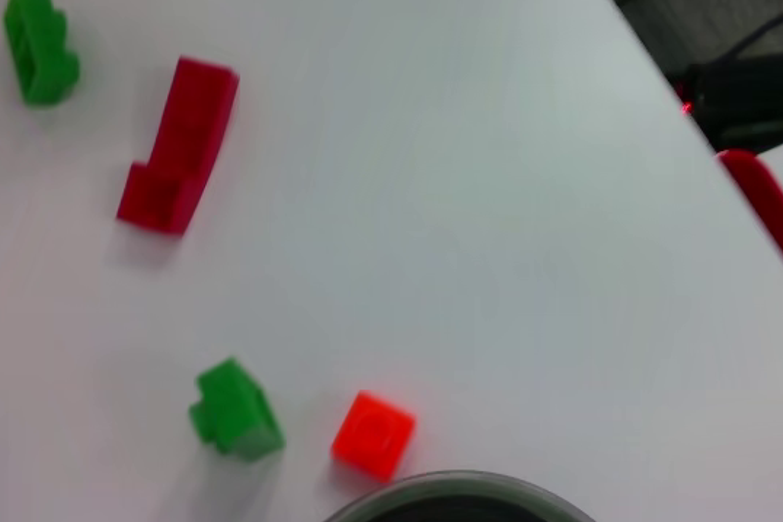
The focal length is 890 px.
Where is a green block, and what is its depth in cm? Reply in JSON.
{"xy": [37, 28], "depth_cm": 24.3}
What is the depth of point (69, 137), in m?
0.245
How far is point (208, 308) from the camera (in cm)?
22.5
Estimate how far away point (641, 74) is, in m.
0.253
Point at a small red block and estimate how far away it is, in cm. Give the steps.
Pixel: (373, 438)
Edge pixels: (358, 468), (388, 405)
Apparent size = √((388 − 358)² + (468 − 405)²) = 70 px
Real size ≈ 1.5 cm
Distance = focal length × real size / apparent size = 890 × 1.5 / 70 = 19.1 cm
